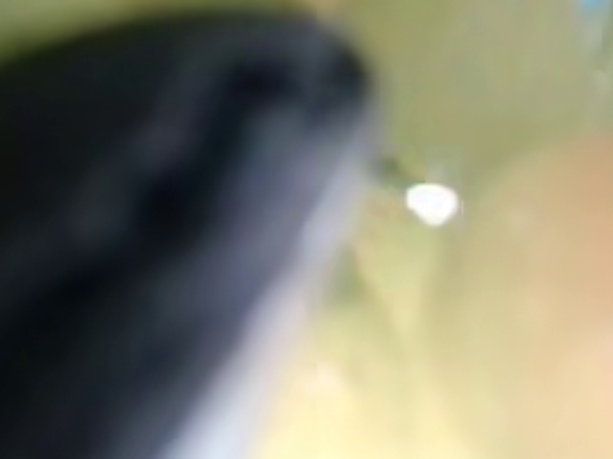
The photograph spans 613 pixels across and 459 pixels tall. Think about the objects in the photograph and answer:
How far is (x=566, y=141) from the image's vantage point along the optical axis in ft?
0.16

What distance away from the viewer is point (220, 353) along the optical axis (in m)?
0.04

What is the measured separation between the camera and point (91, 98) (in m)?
0.04

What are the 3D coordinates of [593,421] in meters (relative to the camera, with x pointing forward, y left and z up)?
(0.044, -0.019, -0.013)

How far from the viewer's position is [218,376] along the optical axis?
42 mm

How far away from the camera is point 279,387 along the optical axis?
1.87 inches

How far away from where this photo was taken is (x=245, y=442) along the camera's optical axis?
0.05 m

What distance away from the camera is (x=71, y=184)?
3.9cm

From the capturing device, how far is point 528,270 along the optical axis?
0.05 metres

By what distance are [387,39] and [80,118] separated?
0.77 inches

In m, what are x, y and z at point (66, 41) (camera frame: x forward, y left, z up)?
(0.040, 0.012, 0.010)

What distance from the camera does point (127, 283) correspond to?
0.04 m

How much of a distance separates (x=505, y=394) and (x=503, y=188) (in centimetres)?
1.7

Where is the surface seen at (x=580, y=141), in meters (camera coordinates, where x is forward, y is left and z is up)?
(0.049, -0.020, 0.006)

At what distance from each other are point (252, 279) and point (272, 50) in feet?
0.04

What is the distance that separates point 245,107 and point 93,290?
0.01 m
